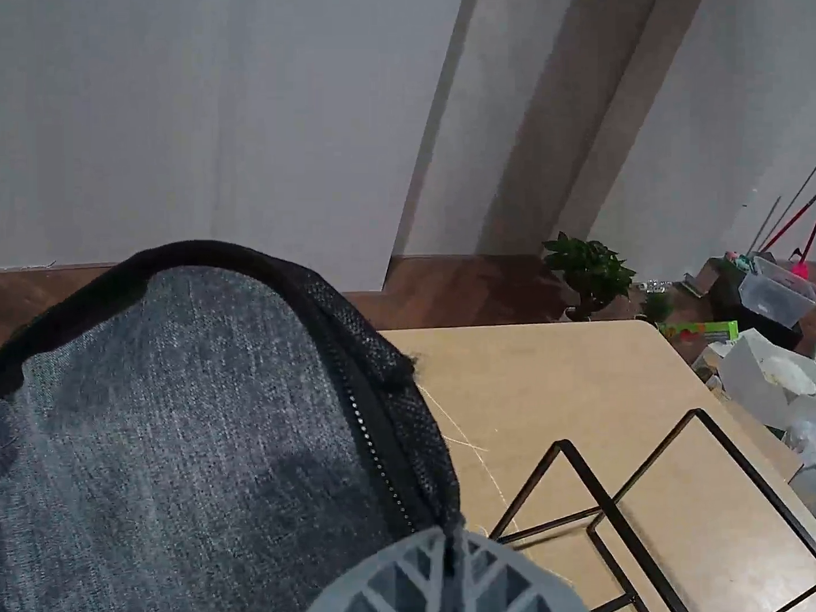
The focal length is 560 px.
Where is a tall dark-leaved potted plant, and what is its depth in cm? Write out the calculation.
Location: (590, 268)
Opposite edges: (560, 232), (608, 305)
Size in pixels = sqrt((608 - 560)^2 + (305 - 232)^2) = 87 px
Physical size ≈ 31.0 cm
Distance from the camera = focal length * physical size / size in pixels = 560 * 31.0 / 87 = 199.5 cm
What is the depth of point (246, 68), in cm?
118.9
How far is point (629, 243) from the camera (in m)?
2.224
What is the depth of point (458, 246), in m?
2.106
